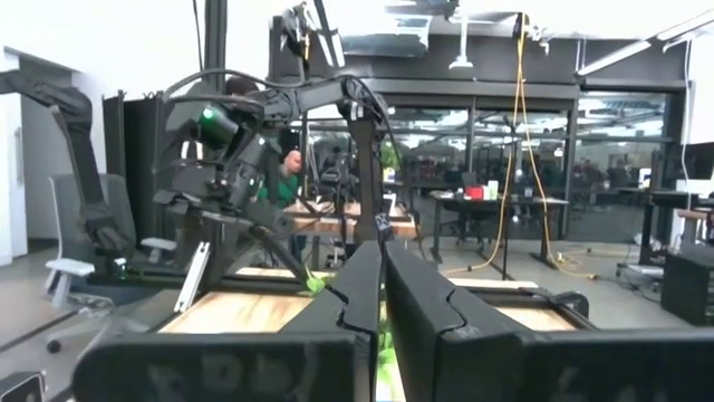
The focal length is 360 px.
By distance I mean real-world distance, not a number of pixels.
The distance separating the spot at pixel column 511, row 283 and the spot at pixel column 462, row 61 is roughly 13.5 ft.
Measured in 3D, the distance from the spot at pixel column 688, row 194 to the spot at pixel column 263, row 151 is 13.3 ft.
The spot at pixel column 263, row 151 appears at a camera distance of 1.6 ft.
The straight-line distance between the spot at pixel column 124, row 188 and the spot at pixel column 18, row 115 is 7.9 ft.
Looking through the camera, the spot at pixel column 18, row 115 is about 12.1 ft away.
